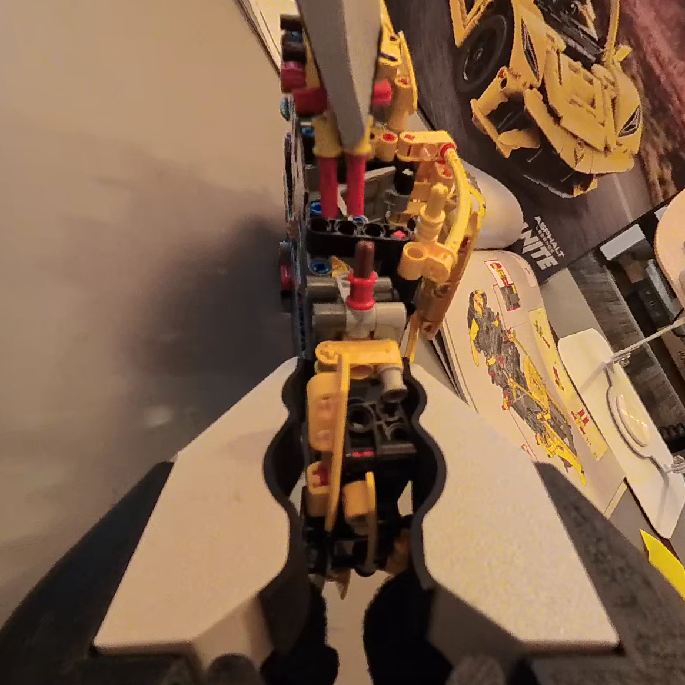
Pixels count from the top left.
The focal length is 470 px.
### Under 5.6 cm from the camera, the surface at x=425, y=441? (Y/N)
N

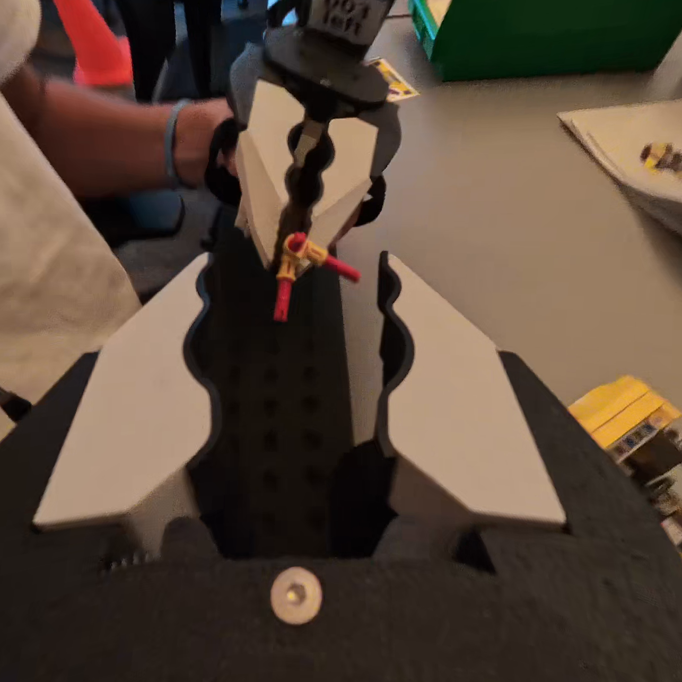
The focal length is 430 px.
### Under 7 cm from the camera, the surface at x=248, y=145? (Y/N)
N

